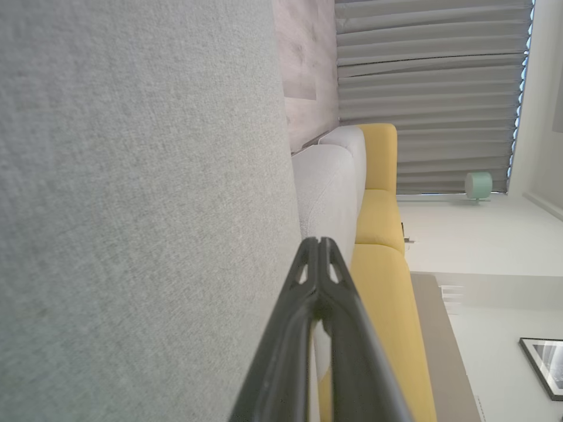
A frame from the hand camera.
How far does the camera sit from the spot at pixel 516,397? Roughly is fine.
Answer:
120 cm
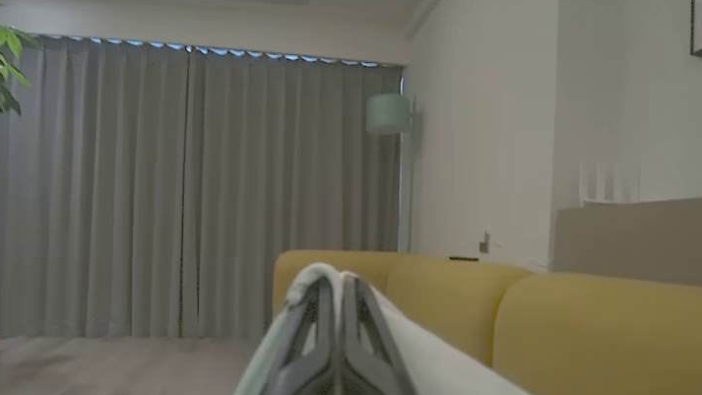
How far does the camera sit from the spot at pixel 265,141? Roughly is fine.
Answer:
348 cm
